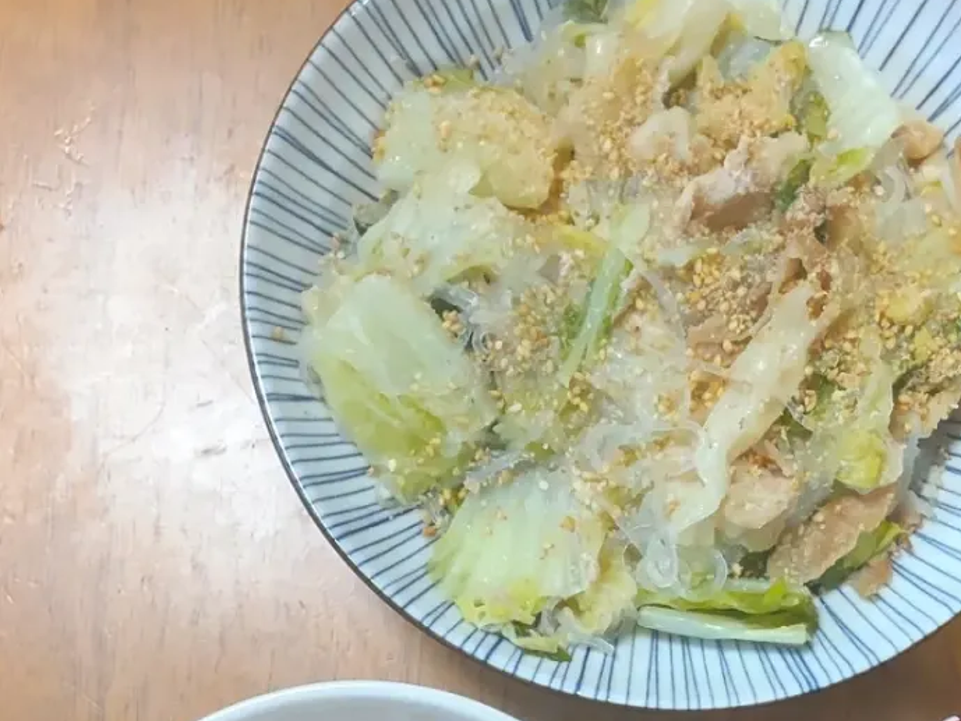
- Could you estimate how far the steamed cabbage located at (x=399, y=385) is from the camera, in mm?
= 360
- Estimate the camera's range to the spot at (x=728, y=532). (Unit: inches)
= 14.4
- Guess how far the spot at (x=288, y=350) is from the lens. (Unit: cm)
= 35.6
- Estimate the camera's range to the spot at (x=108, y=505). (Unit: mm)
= 383
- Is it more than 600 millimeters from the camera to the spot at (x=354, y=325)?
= No
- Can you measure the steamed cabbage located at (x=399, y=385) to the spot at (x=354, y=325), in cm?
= 1.3
